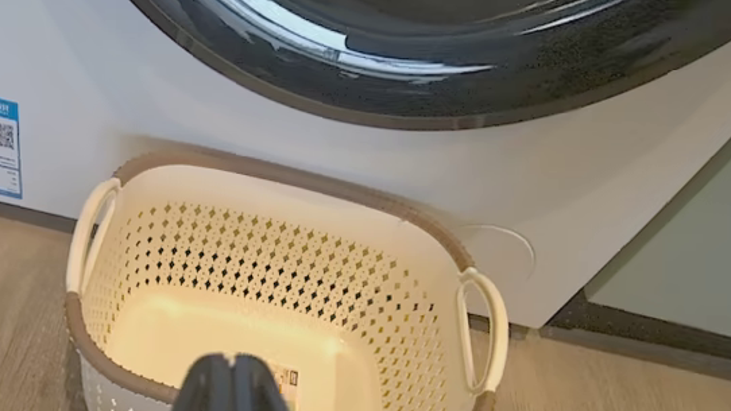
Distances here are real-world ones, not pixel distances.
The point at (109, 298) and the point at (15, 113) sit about 17 cm from each other.
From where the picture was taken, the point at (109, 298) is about 51 cm away.
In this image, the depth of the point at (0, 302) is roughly 53 cm.
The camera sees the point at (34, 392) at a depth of 48 cm.
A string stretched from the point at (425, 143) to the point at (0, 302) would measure 38 cm.
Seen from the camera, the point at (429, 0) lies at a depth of 44 cm.
